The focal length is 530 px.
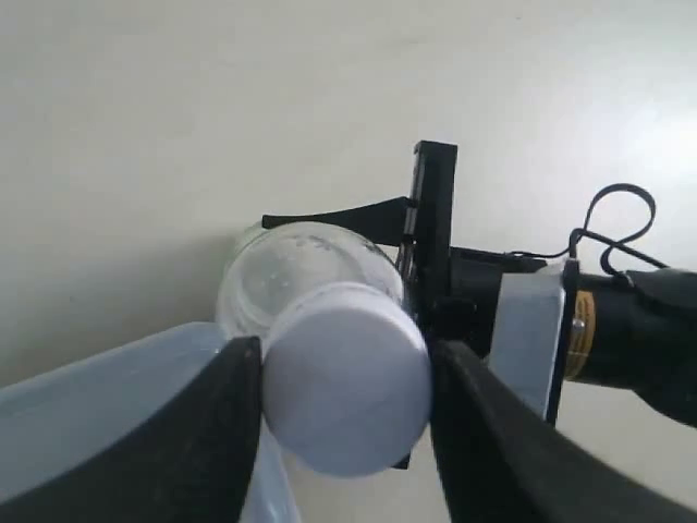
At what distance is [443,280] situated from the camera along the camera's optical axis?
0.231 metres

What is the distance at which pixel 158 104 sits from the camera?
12.64 inches

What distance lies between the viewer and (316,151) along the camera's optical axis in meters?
0.350

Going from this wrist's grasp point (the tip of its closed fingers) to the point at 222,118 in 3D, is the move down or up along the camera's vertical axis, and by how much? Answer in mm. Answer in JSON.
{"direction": "up", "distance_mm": 106}

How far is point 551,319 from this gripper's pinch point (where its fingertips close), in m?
0.086

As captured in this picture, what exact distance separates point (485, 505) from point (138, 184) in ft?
0.952

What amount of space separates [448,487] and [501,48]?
399 mm

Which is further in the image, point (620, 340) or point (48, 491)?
point (620, 340)

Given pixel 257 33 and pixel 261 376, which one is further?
pixel 257 33

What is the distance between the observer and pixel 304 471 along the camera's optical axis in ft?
0.228

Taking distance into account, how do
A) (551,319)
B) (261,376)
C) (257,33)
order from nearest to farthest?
(261,376), (551,319), (257,33)

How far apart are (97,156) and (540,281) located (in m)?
0.248

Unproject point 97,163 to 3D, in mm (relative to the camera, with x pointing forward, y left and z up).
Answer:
(306, 141, 42)

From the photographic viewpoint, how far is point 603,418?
397mm

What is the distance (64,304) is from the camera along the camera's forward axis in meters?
0.290

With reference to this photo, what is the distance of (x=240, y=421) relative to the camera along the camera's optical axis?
0.322 ft

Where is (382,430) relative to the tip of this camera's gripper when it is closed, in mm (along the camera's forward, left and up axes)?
(-39, -4, 3)

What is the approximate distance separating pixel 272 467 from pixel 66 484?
2.6cm

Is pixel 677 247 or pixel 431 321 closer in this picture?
pixel 431 321

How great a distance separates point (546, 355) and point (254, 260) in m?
0.099

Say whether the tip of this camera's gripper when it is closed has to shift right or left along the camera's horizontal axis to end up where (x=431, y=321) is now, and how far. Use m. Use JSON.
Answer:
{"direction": "right", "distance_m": 0.035}

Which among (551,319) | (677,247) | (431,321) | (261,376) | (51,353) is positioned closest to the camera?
(261,376)

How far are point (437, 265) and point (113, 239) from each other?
0.604ft

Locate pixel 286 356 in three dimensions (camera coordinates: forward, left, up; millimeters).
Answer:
(108, 12, -24)

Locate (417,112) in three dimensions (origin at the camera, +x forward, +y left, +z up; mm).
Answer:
(379, -50, 88)

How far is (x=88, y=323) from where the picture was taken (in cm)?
29.3

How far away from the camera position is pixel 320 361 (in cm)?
10.6
